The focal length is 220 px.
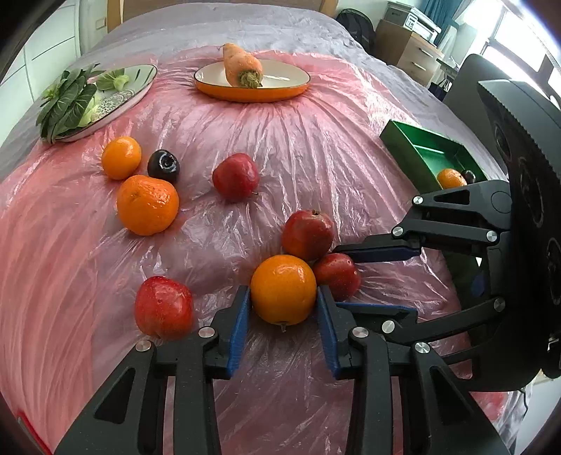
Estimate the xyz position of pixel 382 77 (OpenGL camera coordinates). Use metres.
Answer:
(0.302, 0.474, -0.459)

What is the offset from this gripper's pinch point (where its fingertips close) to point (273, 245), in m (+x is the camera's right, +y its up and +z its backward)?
(-0.005, 0.029, -0.007)

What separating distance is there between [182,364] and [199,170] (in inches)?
5.54

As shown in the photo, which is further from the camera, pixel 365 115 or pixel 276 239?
pixel 365 115

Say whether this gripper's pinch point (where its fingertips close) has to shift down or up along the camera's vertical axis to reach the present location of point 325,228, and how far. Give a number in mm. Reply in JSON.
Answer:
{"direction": "up", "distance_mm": 40}

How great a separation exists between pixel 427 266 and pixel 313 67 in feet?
1.157

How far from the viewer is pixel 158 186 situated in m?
0.118

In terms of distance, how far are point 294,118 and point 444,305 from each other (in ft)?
0.750

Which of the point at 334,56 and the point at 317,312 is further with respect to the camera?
the point at 334,56

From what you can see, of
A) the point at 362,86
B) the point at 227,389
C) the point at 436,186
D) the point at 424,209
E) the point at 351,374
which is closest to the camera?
the point at 351,374

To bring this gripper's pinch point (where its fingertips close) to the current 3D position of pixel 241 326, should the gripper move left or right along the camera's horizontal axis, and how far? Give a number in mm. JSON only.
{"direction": "left", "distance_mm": 17}

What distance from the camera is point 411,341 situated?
0.265ft

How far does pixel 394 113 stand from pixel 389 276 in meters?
0.283

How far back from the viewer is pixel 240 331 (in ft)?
0.281

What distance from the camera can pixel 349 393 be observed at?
0.098 metres

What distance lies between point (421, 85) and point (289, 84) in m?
0.752

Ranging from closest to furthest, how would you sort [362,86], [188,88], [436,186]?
[436,186]
[188,88]
[362,86]

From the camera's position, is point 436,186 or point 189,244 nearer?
point 189,244

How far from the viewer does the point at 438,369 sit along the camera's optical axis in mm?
49

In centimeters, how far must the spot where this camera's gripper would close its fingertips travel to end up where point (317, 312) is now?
2.8

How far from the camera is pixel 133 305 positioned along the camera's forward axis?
3.89 inches

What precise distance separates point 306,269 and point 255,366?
0.062 meters

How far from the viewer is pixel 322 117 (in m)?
0.213

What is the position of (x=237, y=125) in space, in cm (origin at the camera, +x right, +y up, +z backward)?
(-4.3, 10.9, -18.9)

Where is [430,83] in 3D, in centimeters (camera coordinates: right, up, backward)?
(117.1, 120.3, -104.9)

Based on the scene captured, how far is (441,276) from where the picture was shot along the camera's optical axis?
0.147 metres

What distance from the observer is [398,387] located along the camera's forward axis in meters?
0.099
